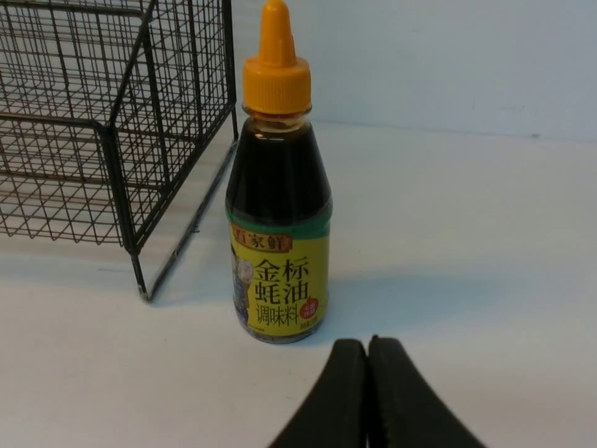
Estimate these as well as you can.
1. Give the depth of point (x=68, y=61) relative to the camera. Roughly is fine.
Approx. 61 cm
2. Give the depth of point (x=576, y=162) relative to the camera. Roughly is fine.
Approx. 53 cm
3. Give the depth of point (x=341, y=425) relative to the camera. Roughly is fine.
Approx. 8 cm
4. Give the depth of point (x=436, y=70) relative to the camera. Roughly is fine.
Approx. 55 cm
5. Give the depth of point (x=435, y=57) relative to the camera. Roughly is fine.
Approx. 54 cm
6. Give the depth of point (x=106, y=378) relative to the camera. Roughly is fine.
Approx. 35 cm
